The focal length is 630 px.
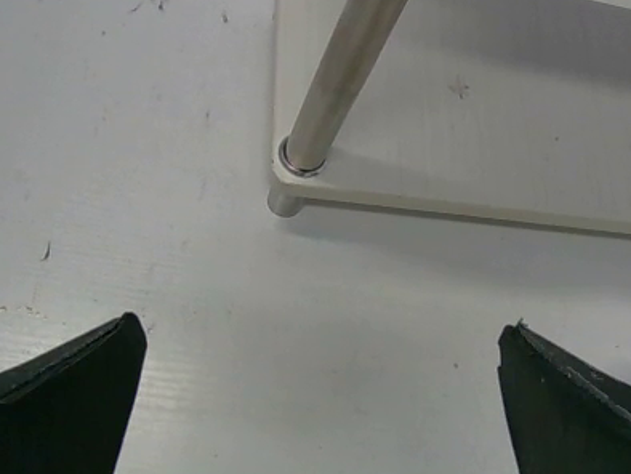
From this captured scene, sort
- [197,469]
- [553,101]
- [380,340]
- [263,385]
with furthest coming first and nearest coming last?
[553,101], [380,340], [263,385], [197,469]

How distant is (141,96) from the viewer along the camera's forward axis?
0.446 meters

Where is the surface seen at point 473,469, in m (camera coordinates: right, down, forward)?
(0.105, 0.155, 0.405)

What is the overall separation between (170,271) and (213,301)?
0.034 m

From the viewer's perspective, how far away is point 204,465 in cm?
36.9

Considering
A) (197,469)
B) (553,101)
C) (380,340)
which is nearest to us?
(197,469)

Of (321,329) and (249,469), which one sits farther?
(321,329)

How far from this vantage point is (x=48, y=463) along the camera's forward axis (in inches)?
4.13

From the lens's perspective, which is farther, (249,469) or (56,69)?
(56,69)

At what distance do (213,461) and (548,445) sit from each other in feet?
0.968

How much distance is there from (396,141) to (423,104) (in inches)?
1.49

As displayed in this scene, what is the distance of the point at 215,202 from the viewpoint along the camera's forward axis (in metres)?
0.431

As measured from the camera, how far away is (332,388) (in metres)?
0.404

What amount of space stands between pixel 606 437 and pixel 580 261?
0.433 meters

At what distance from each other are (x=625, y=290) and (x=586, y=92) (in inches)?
6.26

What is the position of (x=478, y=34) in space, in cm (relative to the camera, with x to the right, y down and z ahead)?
(11.9, -14.8, 45.7)

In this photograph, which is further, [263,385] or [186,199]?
[186,199]

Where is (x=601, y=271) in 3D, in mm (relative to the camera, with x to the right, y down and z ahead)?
(228, 27, 487)

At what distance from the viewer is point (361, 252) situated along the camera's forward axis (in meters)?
0.444

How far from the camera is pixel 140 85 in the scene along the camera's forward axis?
450 mm

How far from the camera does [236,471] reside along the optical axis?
37.2cm

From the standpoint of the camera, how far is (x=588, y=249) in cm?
49.2

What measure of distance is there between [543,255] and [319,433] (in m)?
0.224
